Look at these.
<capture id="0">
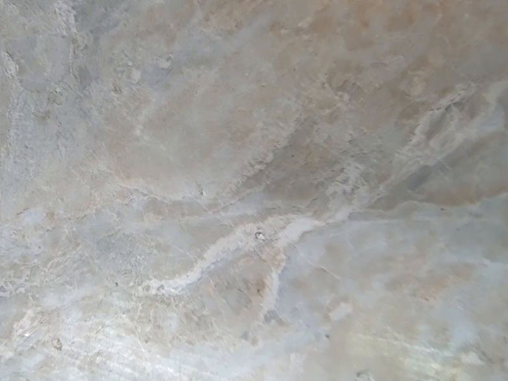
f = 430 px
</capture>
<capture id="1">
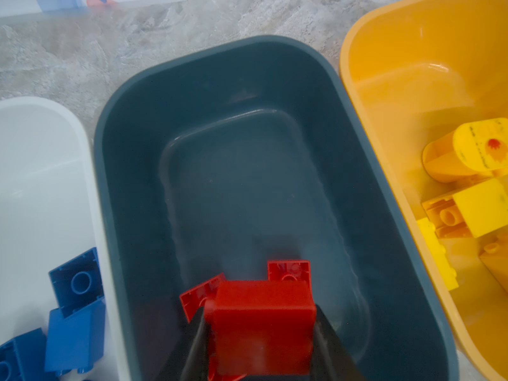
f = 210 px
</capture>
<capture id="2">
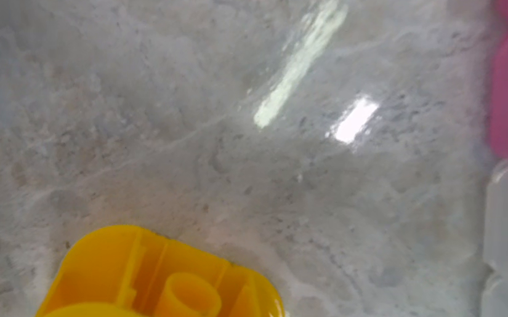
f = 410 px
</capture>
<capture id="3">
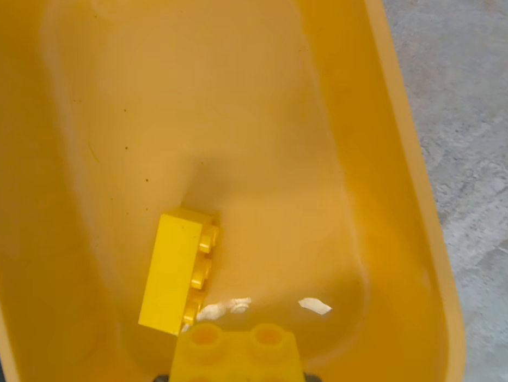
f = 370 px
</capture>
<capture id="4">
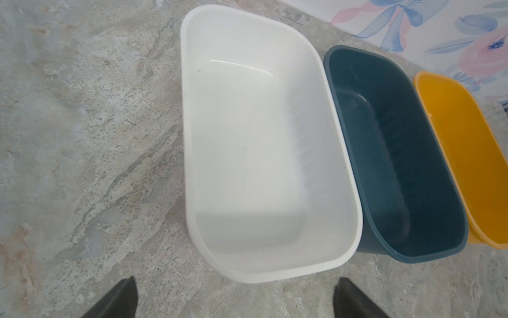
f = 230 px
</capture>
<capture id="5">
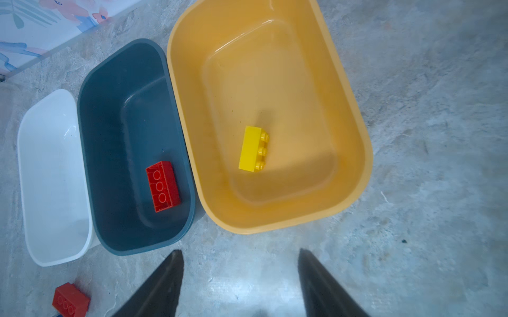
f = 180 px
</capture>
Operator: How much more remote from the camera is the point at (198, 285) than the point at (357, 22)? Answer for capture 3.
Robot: The point at (198, 285) is farther from the camera than the point at (357, 22) by 30mm.
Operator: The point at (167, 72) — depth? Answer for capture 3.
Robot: Seen from the camera, the point at (167, 72) lies at a depth of 190mm.
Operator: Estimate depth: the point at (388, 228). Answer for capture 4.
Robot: The distance between the lens and the point at (388, 228) is 320mm.
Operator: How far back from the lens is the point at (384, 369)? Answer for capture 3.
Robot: From the look of it, the point at (384, 369) is 158mm from the camera.
